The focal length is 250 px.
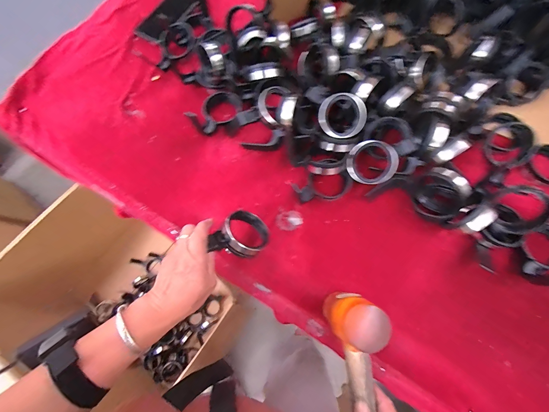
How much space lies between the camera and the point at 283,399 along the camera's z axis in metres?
0.49

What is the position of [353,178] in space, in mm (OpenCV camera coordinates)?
(134, -47, 414)

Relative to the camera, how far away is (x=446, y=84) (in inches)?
18.32

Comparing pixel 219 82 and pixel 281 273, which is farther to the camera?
pixel 219 82

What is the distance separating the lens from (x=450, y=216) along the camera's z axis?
36.8cm

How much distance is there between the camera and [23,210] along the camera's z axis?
1.39 metres

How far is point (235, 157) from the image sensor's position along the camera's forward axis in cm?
45.7

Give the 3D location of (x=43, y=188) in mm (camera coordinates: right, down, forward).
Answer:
(-1295, -97, 1372)

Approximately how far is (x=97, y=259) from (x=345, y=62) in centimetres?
110.8

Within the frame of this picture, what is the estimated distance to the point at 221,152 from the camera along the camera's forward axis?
1.522 feet

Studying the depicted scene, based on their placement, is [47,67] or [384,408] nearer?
[384,408]

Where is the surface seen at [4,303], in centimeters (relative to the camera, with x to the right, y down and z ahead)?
(-92.0, 33.2, 83.5)

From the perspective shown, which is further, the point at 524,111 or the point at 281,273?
the point at 524,111

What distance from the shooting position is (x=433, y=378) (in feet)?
1.14

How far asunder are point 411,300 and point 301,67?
45.5 cm

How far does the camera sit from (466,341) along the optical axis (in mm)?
362

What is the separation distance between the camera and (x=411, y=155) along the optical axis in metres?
0.41

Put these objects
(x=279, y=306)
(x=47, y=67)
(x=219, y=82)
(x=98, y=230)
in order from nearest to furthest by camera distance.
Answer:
(x=279, y=306), (x=219, y=82), (x=47, y=67), (x=98, y=230)

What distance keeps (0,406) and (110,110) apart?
0.47m

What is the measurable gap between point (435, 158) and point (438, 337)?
0.27 metres

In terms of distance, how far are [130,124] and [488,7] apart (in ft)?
2.41

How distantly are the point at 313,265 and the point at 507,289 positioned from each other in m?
0.30

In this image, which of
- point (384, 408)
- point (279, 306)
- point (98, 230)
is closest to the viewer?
point (384, 408)
